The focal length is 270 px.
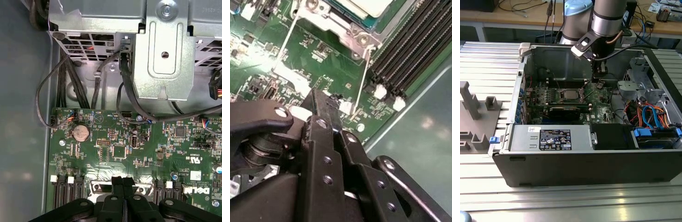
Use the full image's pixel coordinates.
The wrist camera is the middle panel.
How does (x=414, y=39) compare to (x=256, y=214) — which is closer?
(x=256, y=214)

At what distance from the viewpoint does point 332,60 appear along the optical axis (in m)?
0.217

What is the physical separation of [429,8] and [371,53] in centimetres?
5.0

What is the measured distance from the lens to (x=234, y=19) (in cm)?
19.0

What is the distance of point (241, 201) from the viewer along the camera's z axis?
0.066 metres

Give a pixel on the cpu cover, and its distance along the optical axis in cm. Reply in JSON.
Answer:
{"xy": [339, 24], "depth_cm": 19.7}

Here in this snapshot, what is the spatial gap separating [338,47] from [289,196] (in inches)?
6.11

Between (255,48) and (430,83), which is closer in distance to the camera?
(255,48)

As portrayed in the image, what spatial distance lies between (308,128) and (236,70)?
4.86 inches

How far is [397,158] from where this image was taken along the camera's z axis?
0.732 ft

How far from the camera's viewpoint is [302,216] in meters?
0.066

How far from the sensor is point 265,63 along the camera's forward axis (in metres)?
0.209

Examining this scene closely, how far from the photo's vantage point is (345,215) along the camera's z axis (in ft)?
0.237

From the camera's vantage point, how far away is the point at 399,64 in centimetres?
22.4

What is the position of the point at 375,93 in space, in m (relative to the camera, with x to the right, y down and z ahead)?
(0.026, -0.013, 0.218)

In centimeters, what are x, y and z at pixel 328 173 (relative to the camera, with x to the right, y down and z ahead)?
(-0.4, 2.0, 8.7)

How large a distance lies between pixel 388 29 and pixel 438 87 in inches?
2.39

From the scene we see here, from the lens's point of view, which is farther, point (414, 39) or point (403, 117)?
point (403, 117)
